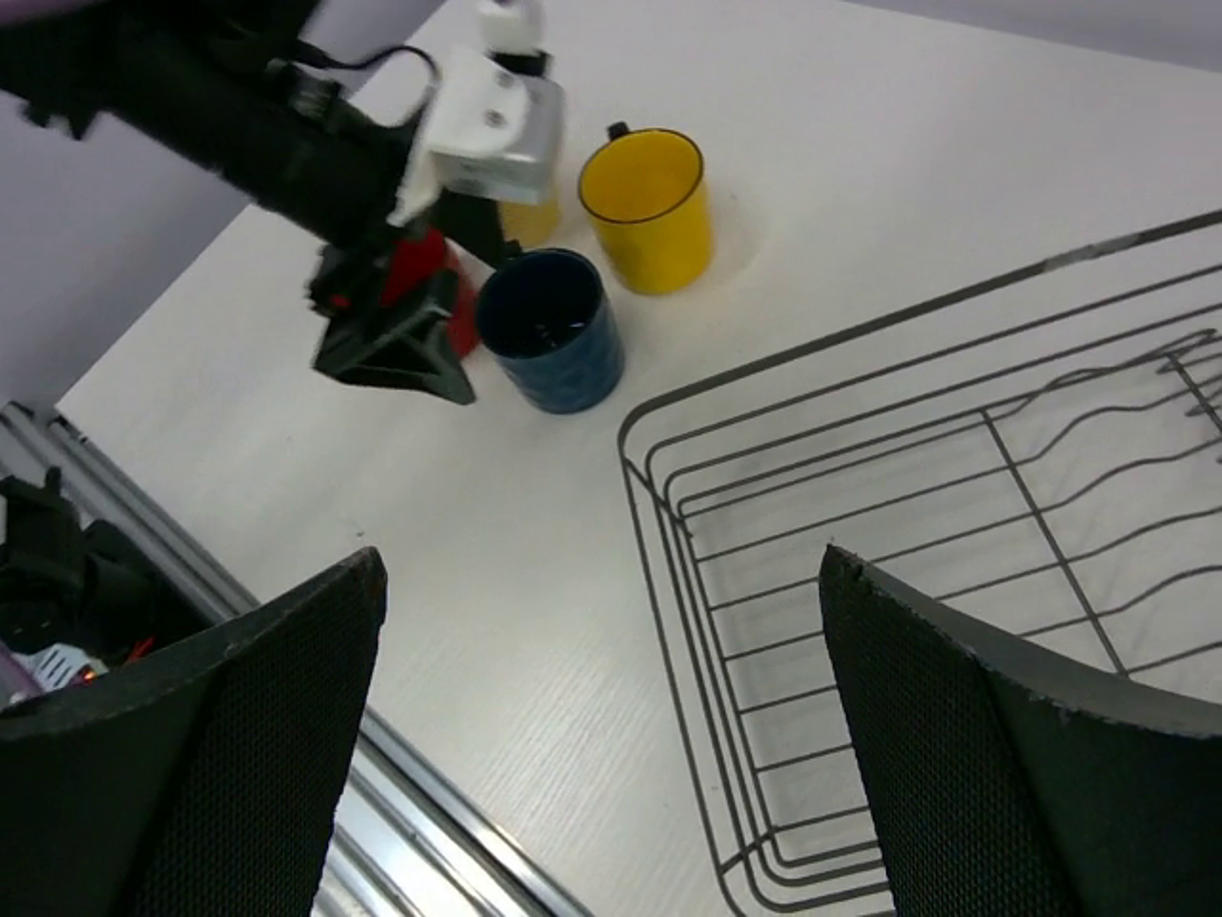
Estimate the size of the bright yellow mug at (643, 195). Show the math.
Physical span: about 11.3 cm
Edges: (636, 133), (655, 292)
Span in the image = sqrt((655 - 636)^2 + (292 - 133)^2) = 160 px
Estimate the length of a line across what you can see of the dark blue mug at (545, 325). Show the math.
Physical span: about 11.4 cm
Edges: (522, 254), (575, 411)
Span in the image = sqrt((575 - 522)^2 + (411 - 254)^2) = 166 px
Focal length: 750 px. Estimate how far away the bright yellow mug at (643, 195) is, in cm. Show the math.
Depth = focal length * physical span / span in the image = 750 * 11.3 / 160 = 53.0 cm
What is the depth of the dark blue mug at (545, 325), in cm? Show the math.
Depth = focal length * physical span / span in the image = 750 * 11.4 / 166 = 51.5 cm
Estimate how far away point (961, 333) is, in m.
0.491
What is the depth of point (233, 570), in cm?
56.1
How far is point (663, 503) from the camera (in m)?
0.483
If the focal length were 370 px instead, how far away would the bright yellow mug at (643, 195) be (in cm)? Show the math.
Depth = focal length * physical span / span in the image = 370 * 11.3 / 160 = 26.1 cm
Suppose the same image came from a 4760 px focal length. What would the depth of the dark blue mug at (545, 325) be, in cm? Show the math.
Depth = focal length * physical span / span in the image = 4760 * 11.4 / 166 = 326.9 cm
